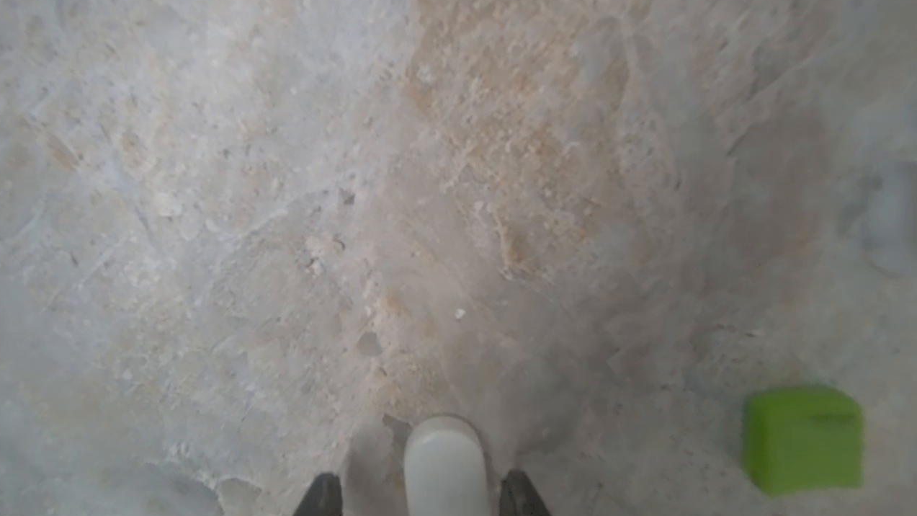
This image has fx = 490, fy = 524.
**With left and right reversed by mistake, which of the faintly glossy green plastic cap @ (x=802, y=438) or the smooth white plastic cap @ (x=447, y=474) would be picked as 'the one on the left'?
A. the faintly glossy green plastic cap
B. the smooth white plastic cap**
A

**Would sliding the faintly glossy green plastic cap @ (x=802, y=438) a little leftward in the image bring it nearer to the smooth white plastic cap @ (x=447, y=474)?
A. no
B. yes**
B

